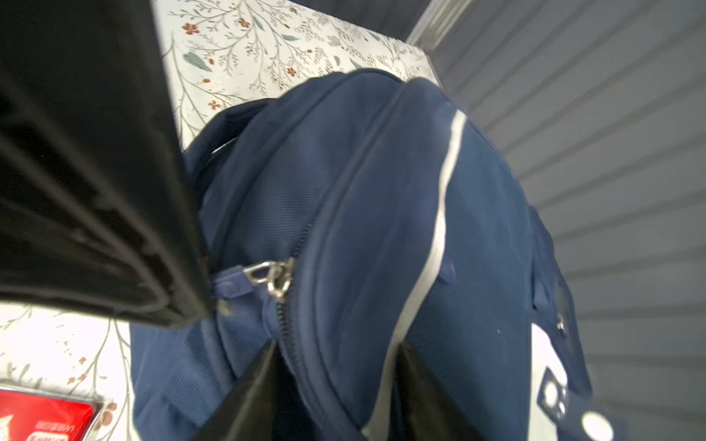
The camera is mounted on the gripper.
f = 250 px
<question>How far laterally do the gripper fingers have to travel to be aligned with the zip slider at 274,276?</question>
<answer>Left 2.2 cm</answer>
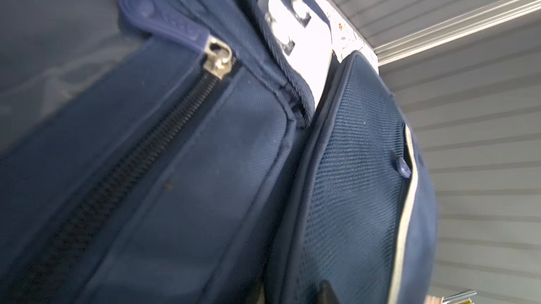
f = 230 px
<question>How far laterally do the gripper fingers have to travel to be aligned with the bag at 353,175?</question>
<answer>Right 3.9 cm</answer>
